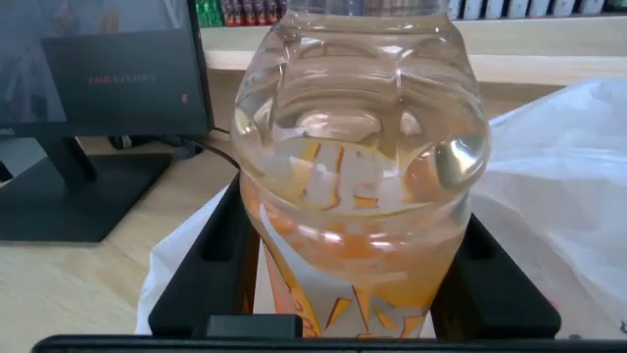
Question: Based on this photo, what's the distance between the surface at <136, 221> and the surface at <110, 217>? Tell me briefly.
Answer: ~3.1 centimeters

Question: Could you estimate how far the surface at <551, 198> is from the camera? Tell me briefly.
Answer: The depth is 15.9 centimeters.

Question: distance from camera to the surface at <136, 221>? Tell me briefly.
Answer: 39.5 centimeters or so.

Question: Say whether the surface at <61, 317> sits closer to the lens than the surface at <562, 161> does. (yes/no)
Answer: no

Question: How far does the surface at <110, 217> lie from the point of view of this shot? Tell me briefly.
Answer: Roughly 39.0 centimeters from the viewpoint.

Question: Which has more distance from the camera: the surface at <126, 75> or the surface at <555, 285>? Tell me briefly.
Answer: The more distant is the surface at <126, 75>.

